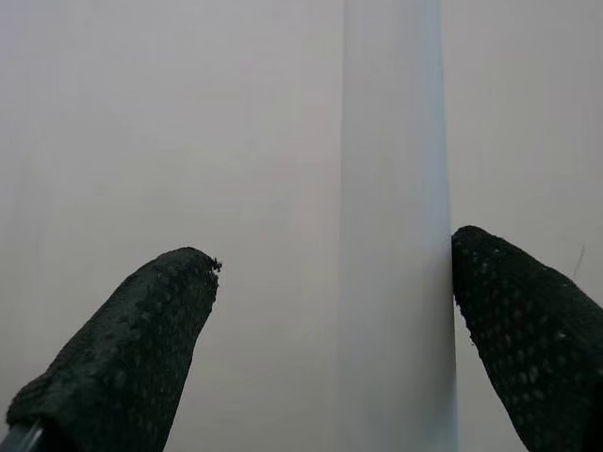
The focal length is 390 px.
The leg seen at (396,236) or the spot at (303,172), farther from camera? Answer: the spot at (303,172)
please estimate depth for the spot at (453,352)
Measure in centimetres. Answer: around 8.9 centimetres
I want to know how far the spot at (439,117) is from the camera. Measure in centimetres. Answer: around 9.7 centimetres
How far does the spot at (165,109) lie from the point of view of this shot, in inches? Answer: around 19.1 inches
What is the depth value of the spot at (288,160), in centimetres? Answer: around 48.3 centimetres
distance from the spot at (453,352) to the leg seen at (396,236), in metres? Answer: around 0.030 metres
